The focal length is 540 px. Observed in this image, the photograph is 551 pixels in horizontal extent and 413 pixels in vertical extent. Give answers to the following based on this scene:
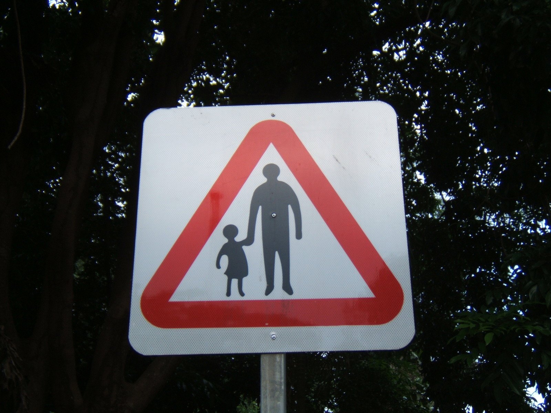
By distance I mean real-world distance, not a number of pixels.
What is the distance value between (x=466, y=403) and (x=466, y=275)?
54.1 inches

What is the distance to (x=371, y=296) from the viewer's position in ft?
4.43

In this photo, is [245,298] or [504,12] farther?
[504,12]

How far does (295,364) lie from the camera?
806 cm

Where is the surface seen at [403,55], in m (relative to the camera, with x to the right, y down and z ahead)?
(1.53, -1.79, 6.45)

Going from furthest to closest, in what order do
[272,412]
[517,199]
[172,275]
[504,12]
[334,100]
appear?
[334,100], [517,199], [504,12], [172,275], [272,412]

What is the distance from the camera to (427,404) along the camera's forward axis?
9359 mm

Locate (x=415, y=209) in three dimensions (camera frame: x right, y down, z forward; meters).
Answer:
(1.84, 0.03, 7.13)

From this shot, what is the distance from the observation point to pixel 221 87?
6520mm

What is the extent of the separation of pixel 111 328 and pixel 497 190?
3.57 meters

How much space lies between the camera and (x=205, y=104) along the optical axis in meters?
6.13

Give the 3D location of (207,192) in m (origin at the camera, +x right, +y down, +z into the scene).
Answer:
(-0.18, -0.04, 1.46)

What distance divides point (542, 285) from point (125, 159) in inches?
188

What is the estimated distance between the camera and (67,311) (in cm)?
330

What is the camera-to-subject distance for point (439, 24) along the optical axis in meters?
4.76

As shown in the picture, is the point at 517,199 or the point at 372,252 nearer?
the point at 372,252

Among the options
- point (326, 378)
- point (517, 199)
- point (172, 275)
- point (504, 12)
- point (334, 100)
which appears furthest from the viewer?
point (326, 378)

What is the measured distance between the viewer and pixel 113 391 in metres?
3.24

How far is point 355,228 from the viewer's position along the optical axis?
4.57 feet

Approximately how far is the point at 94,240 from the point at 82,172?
11.1 feet

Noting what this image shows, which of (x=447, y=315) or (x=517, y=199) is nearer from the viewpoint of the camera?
(x=517, y=199)

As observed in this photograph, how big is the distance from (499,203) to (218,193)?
458 centimetres

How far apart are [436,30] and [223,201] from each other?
4243 mm
